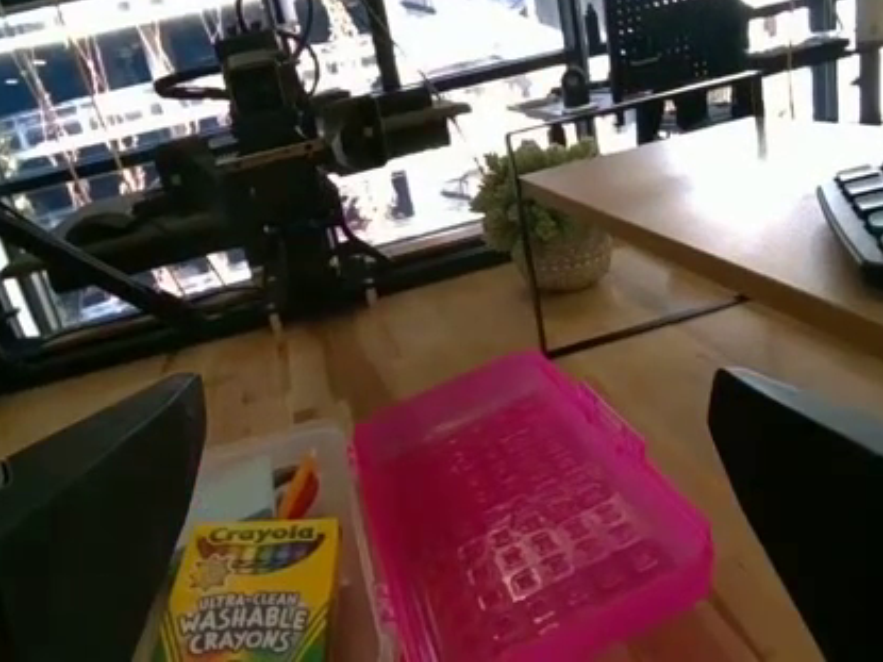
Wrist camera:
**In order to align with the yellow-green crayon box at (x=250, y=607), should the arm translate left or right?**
The answer is left.

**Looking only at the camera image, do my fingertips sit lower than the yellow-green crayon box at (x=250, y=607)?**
No.

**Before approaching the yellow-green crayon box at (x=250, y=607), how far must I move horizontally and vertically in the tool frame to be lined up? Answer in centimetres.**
You'd move 7cm left and 18cm down.

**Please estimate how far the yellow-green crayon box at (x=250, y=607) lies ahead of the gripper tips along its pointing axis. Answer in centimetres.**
13cm along the approach axis.

